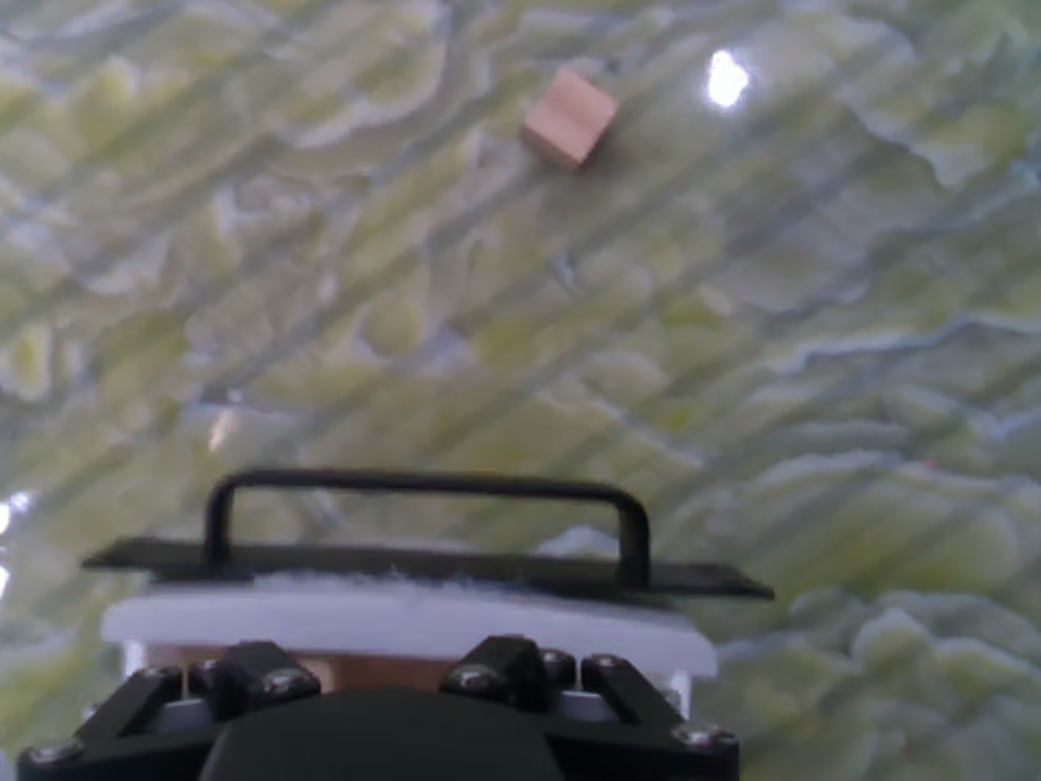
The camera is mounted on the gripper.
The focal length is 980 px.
A grasp on the block at pixel (569, 120) requires a jaw opening of about 3 cm.
The block at pixel (569, 120) sits 42 cm from the camera.
